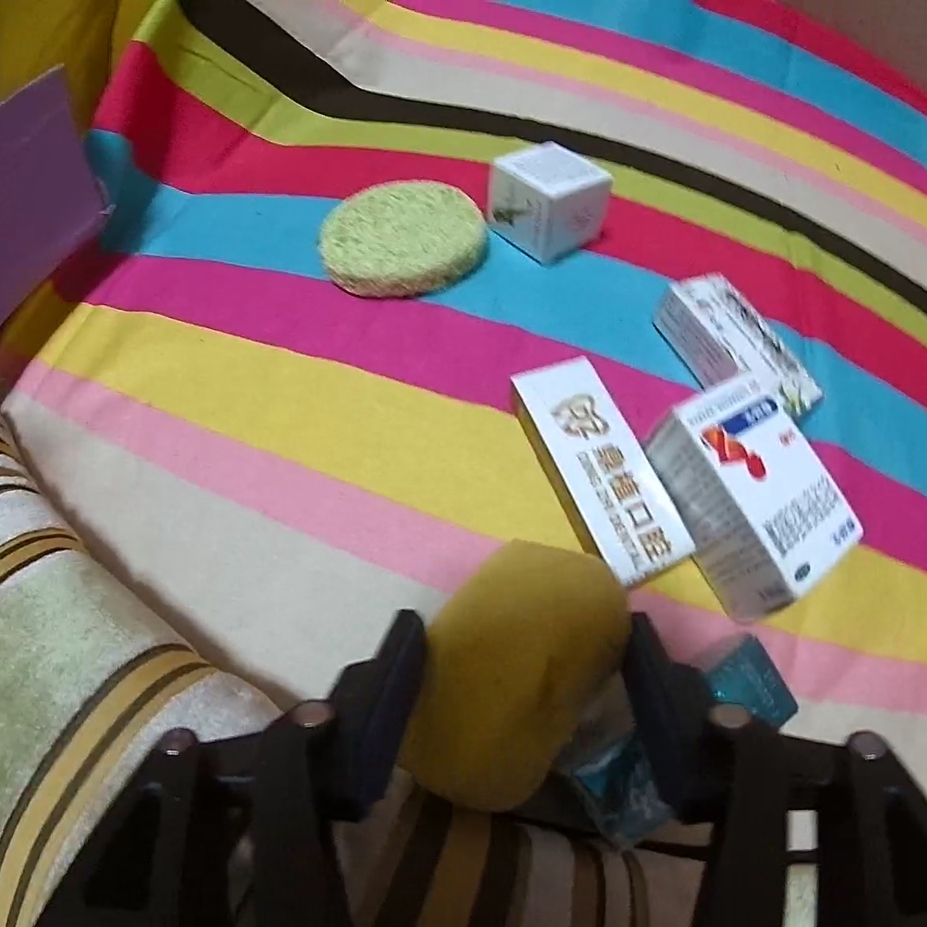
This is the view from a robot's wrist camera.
Should a person facing the camera turn left to look at the white medicine carton at [769, 520]?
Yes.

If the centre marker had to be moved to sit on the long white carton at [624, 517], should the marker go right or left?
Right.

Which direction, right or left, would you tug the long white carton at [624, 517] to get it farther from the middle of the image?
Right.

